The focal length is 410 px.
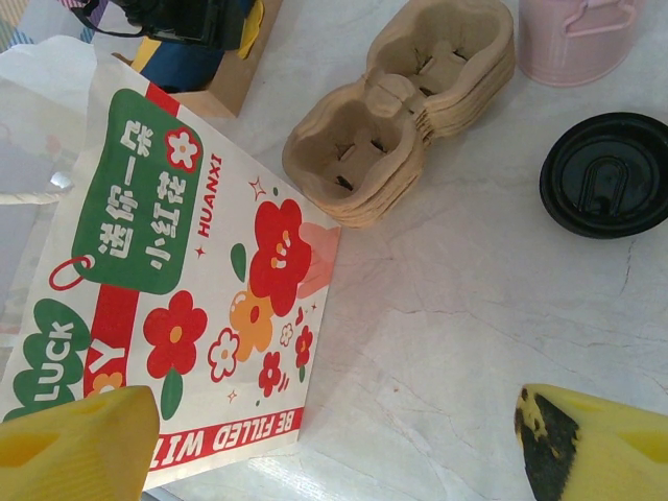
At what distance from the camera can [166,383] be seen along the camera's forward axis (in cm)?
21.6

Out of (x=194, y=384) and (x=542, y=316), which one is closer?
(x=194, y=384)

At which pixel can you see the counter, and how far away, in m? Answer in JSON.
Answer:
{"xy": [470, 334], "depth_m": 0.341}

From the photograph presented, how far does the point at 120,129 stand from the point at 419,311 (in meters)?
0.27

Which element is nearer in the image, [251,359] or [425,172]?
[251,359]

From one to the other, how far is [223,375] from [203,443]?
4.2 centimetres

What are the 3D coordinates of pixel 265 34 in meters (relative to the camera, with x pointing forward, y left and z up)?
(0.527, 0.082, 0.281)

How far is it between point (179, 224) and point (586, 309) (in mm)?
299

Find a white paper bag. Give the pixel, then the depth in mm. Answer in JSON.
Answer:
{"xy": [189, 262], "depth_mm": 228}

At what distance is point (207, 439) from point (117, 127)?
187 mm

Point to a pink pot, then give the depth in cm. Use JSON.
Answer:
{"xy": [574, 36], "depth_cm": 31.0}

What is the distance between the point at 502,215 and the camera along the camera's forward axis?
1.172ft

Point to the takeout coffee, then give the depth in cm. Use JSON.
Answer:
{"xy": [605, 175], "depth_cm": 30.8}

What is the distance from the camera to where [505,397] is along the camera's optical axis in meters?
0.32

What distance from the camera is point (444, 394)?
0.34m

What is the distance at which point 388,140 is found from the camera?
357 mm

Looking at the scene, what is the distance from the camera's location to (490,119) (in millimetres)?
386

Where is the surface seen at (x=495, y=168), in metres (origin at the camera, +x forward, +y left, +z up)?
(0.371, -0.151, 0.076)

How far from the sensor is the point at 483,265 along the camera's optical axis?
1.155 ft

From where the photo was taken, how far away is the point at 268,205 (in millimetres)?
294

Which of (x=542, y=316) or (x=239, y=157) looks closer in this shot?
(x=239, y=157)
